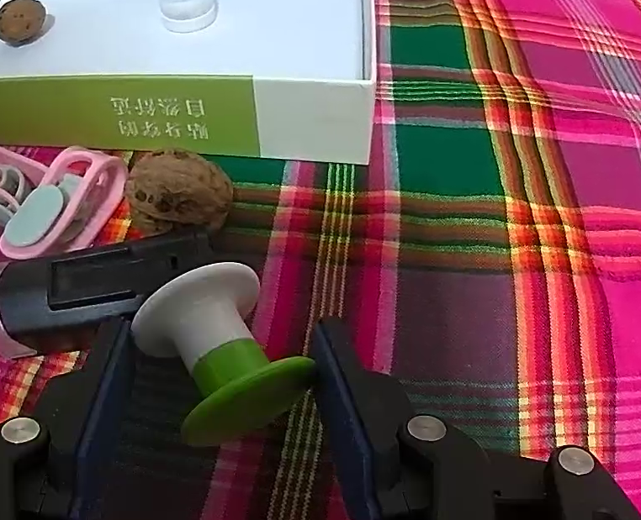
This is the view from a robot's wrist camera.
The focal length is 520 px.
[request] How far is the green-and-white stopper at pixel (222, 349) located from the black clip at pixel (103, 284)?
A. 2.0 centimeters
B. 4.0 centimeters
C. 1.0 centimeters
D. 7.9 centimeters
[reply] B
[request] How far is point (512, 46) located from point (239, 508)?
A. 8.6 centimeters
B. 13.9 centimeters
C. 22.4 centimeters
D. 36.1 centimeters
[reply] C
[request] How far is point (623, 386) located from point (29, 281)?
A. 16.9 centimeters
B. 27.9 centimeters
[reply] A
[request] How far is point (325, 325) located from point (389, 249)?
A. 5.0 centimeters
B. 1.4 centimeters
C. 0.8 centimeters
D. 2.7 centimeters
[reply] A
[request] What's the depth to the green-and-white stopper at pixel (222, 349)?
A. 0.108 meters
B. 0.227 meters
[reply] A
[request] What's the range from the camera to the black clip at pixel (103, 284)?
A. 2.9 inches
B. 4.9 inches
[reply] B
